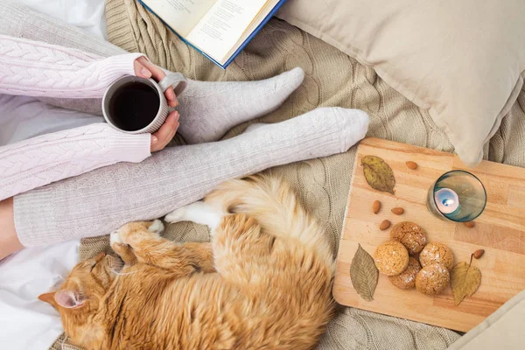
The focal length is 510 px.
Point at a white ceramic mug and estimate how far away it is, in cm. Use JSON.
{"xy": [157, 87], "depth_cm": 72.2}
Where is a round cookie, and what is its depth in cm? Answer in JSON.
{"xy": [391, 258], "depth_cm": 74.1}
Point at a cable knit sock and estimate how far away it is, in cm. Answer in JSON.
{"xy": [177, 176], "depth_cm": 81.5}
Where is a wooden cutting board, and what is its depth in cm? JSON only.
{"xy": [456, 236], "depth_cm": 76.7}
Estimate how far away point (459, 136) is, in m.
0.761
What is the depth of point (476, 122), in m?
0.741
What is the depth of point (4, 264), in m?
0.807
